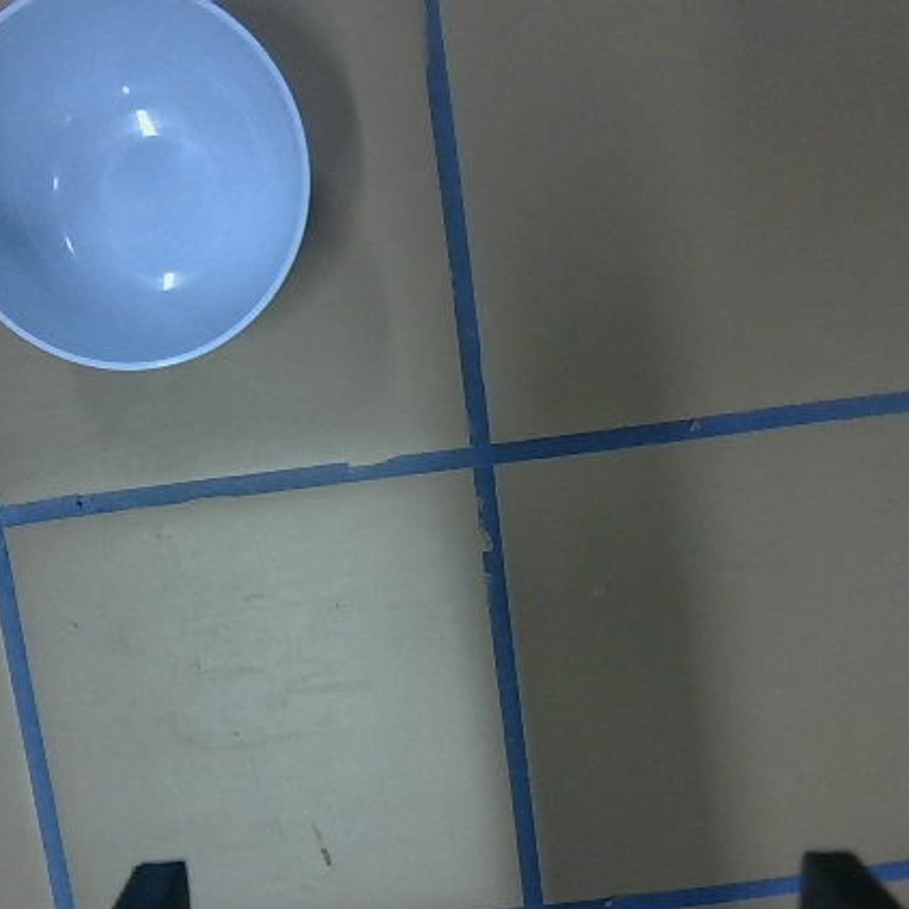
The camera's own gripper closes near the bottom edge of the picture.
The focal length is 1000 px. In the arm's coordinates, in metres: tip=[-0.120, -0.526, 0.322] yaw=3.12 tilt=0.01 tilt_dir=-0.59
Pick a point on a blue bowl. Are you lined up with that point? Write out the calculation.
Blue bowl: at (119, 156)
Spot straight below the gripper: (444, 564)
Error right in the picture: about -0.143 m
Error up in the picture: about 0.192 m
Picture right, in the arm's axes = (cos(yaw), sin(yaw)) = (cos(3.12), sin(3.12)) = (-1.000, 0.022)
Picture up, in the arm's axes = (-sin(yaw), cos(yaw)) = (-0.022, -1.000)
Move = error right * picture right + error up * picture up = -0.143 * (-1.000, 0.022) + 0.192 * (-0.022, -1.000) = (0.139, -0.195) m
New position = tip + move = (-0.120, -0.526) + (0.139, -0.195) = (0.019, -0.721) m
Length of the move = sqrt(0.139^2 + (-0.195)^2) = 0.239 m
Lined up (within 0.02 m)? 0.239 >= 0.02, so no
